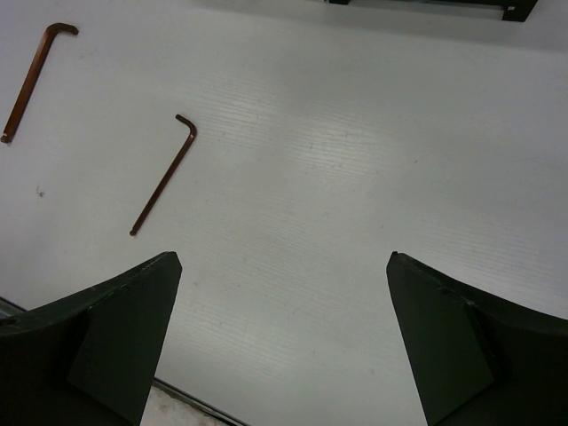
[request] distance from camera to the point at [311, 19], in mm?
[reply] About 374 mm from the camera.
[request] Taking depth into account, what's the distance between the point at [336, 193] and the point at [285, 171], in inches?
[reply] Roughly 2.3 in.
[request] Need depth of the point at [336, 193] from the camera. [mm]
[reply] Close to 341 mm.
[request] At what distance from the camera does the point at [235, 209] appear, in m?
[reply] Estimated at 0.367 m.
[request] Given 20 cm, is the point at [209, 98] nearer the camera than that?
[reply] No.
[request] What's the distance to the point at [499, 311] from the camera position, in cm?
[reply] Close to 8.0 cm.
